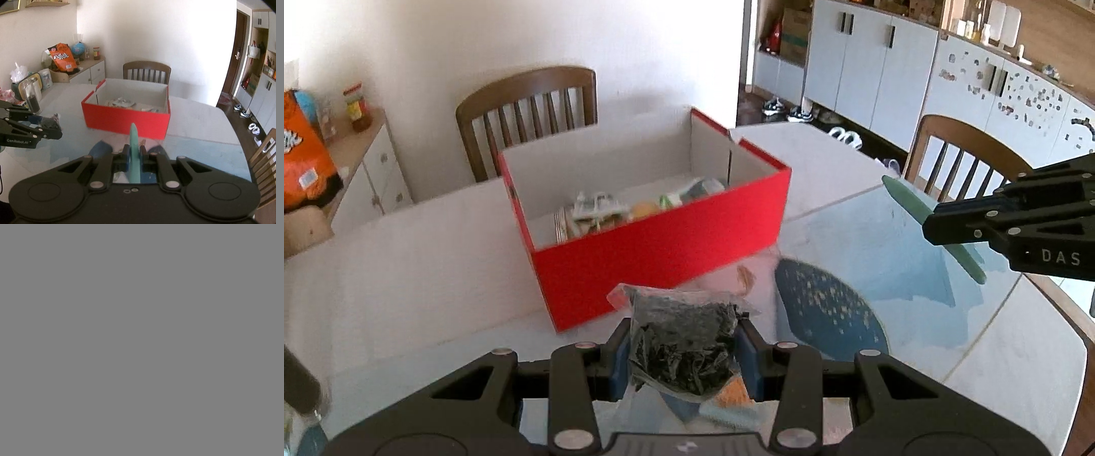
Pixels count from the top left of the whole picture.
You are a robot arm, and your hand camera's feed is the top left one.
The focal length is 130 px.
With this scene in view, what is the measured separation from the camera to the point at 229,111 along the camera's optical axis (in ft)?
6.624

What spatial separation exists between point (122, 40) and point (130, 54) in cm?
16.6

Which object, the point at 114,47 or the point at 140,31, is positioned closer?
the point at 140,31

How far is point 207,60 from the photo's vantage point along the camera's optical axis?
39.51 inches

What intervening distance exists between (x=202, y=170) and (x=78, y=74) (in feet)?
3.215

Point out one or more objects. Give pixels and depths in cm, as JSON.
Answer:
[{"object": "red box", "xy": [126, 119], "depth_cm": 38.1}, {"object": "blue-and-white patterned table", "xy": [198, 155], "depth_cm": 36.2}, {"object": "mint-green stick", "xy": [134, 155], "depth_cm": 12.4}]

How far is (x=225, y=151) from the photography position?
366mm

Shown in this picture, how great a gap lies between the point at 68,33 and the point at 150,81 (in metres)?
1.012

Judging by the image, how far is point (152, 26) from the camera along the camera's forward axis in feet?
3.100

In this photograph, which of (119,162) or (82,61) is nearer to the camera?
(119,162)

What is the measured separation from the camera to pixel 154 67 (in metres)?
1.136

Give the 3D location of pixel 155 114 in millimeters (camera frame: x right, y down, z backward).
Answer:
(56, -7, -351)

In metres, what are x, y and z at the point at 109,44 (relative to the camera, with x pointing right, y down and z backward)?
(-0.261, -0.737, -1.133)

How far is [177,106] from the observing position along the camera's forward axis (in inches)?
22.81

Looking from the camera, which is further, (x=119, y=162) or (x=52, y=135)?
(x=52, y=135)

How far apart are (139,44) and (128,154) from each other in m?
1.214

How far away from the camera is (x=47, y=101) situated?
581 mm

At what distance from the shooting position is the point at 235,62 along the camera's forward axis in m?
2.048
